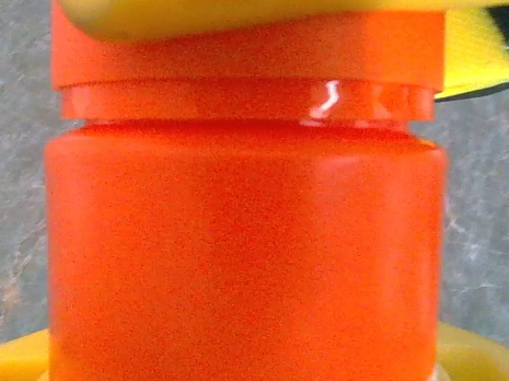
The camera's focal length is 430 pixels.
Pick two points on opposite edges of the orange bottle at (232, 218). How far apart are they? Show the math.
True size ~ 5.2 cm
Endpoints: (49, 218), (441, 218)
Apparent size = 441 - 49 = 392 px
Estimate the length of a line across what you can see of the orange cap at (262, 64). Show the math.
True size ~ 5.2 cm
Endpoints: (52, 60), (442, 69)
Apparent size = sqrt((442 - 52)**2 + (69 - 60)**2) = 390 px
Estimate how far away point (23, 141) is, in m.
0.303
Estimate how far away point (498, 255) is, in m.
0.319
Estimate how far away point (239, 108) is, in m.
0.049
